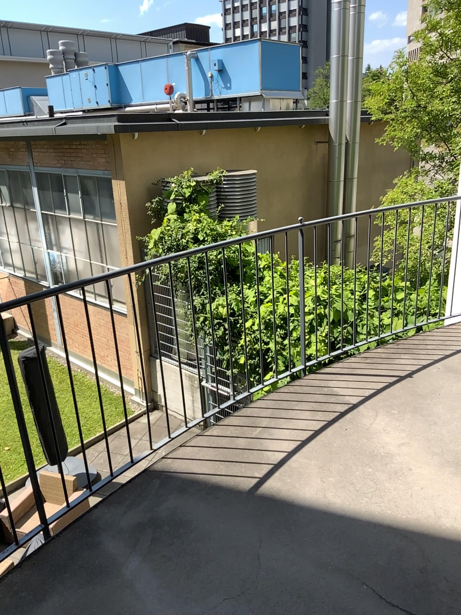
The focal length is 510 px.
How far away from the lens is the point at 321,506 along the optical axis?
7.35ft

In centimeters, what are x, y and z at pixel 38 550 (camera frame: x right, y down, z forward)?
(-77, 101, 206)

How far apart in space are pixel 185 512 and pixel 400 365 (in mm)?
1913

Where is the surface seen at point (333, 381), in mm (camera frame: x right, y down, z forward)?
(672, 524, 3301)

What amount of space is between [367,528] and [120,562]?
3.29ft

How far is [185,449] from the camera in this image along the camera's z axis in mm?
2684

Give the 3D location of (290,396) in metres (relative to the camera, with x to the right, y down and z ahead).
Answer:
(0.38, 0.59, 3.15)

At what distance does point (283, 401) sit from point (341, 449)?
562 millimetres

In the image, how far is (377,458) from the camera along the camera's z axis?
2.54 meters

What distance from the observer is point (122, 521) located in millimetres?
2199

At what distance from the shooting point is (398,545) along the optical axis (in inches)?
79.6

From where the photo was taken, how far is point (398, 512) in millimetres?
2193

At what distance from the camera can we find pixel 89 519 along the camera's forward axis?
222 cm

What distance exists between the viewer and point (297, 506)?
2246mm

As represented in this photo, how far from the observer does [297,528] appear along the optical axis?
2.12 metres
